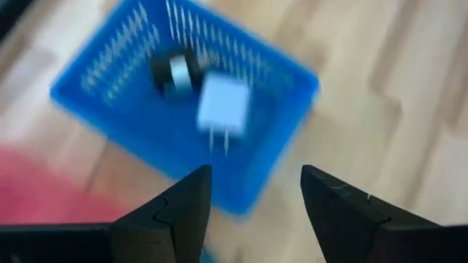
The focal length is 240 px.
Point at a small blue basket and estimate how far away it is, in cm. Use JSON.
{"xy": [103, 88], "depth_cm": 19.4}
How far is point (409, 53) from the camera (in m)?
0.271
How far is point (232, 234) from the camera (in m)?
0.219
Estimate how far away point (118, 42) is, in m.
0.189
